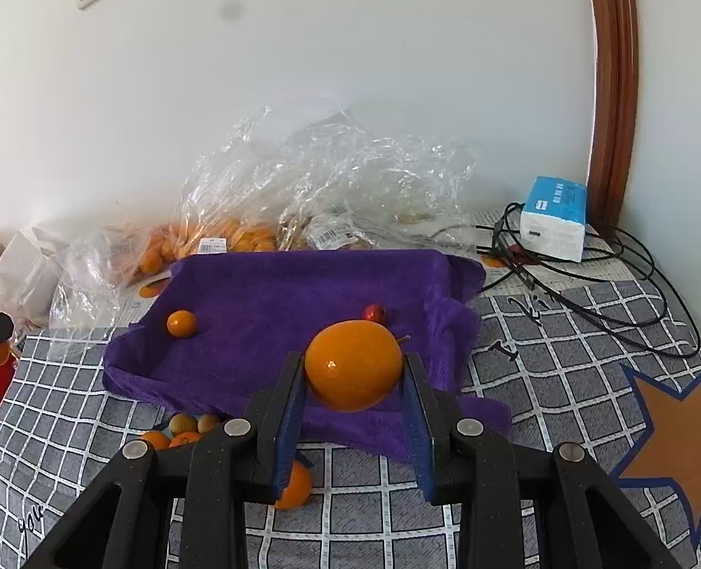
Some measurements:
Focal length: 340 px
Which is closest to the camera between point 328,179 and the small orange fruit at 181,323? Tell me briefly.
The closer one is the small orange fruit at 181,323.

From the viewpoint of this shot, is the purple towel at 290,303 under 90cm away?
Yep.

Compute the depth of the blue-white box at 554,219 in camera coordinates. Measure in centimeters. Tell me briefly.
The blue-white box at 554,219 sits about 36.3cm away.

distance from camera to point 536,411, in centimeters? Tell me briefly.
23.1cm or so.

Estimate how far the blue-white box at 554,219 lies from the small orange fruit at 181,323 in the physical scene. Measure in centimeters. Tell me briefly.
45.3cm

Would you say point 444,481 sits under 14cm away from the camera?
Yep.

ok so point 386,504 and point 353,199, which one is further away from the camera in this shot
Tell me briefly.
It's point 353,199.

